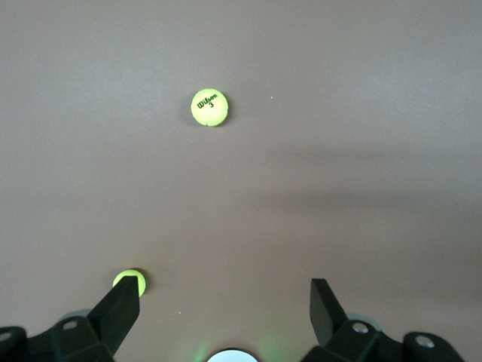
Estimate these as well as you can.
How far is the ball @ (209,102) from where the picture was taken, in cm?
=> 52.0 centimetres
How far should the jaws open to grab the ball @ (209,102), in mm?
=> 67 millimetres
